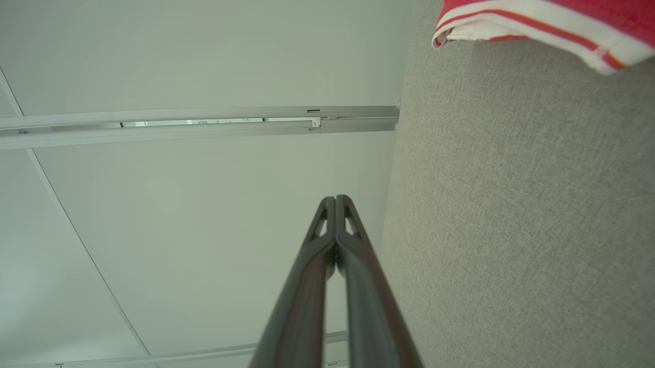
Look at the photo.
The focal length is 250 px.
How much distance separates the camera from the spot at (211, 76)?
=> 57.4 cm
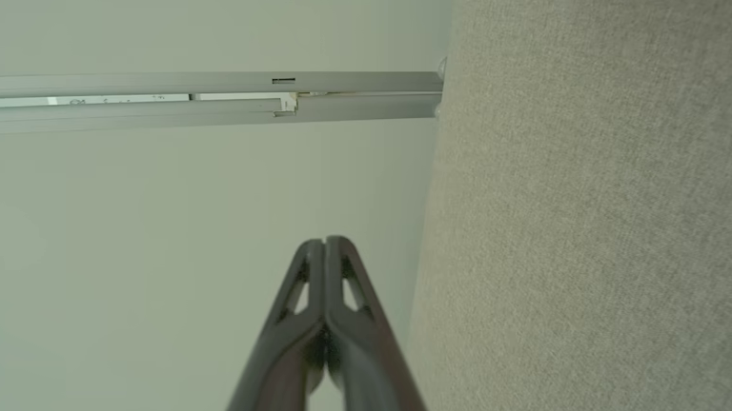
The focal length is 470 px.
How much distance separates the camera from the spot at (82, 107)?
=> 56.6 cm
